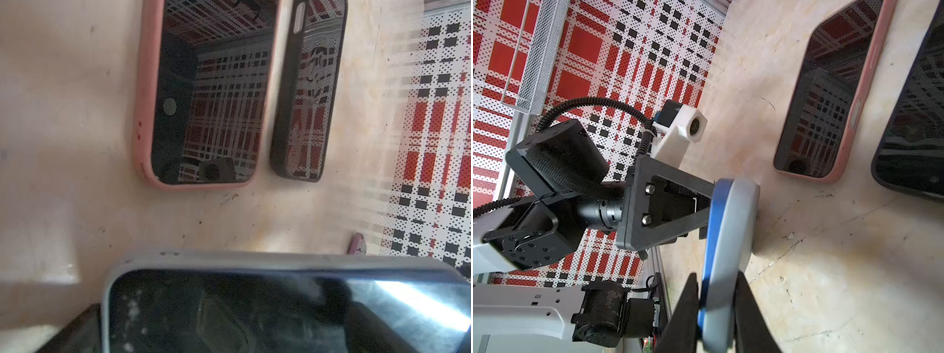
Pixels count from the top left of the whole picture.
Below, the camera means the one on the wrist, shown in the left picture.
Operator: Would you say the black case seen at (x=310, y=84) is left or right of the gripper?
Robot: right
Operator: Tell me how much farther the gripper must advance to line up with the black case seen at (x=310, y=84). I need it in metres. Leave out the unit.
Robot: 0.124
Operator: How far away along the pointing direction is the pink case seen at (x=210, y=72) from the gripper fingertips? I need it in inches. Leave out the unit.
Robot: 2.1
